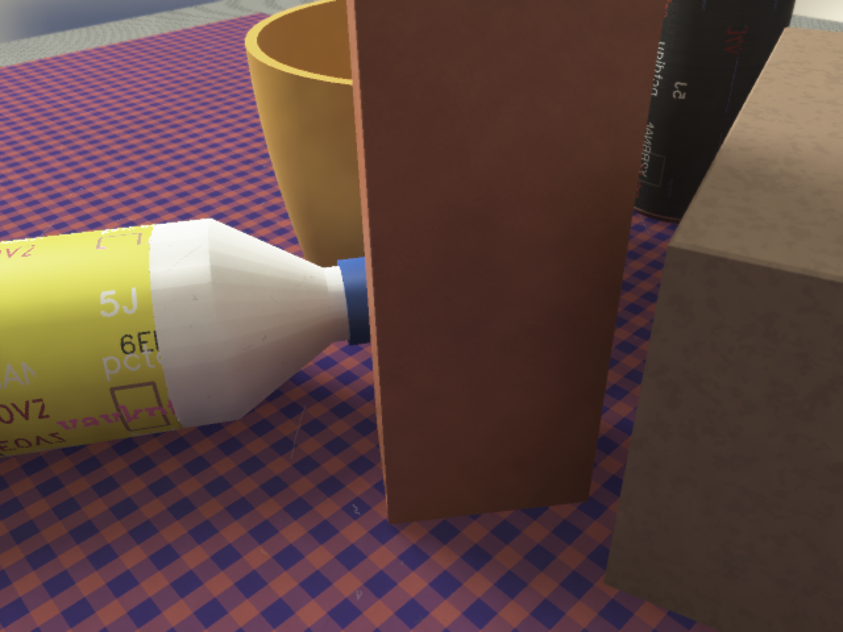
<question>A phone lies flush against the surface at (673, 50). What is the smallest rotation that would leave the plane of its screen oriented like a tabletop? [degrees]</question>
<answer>90</answer>
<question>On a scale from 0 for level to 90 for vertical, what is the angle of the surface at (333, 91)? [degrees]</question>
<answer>88</answer>
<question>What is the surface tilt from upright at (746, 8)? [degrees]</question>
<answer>0</answer>
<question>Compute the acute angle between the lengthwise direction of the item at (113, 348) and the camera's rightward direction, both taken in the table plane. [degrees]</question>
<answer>12</answer>
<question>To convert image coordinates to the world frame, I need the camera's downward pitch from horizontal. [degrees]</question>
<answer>35</answer>
